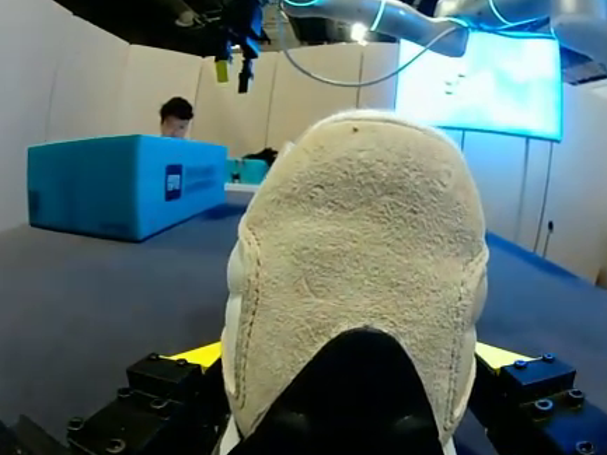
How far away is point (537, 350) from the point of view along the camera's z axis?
5.98 inches

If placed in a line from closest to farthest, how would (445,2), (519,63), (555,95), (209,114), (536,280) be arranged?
(536,280) → (445,2) → (555,95) → (519,63) → (209,114)

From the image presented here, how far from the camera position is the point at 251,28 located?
469 mm

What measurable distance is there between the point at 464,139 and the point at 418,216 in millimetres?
2257

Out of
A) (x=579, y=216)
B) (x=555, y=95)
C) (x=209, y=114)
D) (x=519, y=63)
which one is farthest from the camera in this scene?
(x=209, y=114)

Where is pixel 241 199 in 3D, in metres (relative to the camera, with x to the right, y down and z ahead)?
(-0.172, -0.077, 0.810)

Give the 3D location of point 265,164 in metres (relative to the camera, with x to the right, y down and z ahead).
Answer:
(-0.254, -0.409, 1.907)

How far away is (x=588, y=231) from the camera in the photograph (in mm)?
1693

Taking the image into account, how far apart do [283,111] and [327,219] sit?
99.86 inches

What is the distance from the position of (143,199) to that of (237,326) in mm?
367

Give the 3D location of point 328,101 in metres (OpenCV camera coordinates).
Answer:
(0.175, -1.011, 2.225)

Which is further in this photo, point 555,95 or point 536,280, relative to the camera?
point 555,95

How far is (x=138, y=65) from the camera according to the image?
2.050 meters

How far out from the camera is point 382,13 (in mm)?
538

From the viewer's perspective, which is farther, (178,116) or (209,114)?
(209,114)

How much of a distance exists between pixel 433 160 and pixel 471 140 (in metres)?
2.262

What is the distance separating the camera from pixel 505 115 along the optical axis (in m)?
1.266

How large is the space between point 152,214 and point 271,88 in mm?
2338

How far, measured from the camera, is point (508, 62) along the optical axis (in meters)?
1.180

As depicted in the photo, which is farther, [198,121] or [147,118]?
[198,121]

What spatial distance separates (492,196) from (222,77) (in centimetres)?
212.1

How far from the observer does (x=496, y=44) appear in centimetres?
119.7

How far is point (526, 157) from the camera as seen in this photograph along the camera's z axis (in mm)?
1289
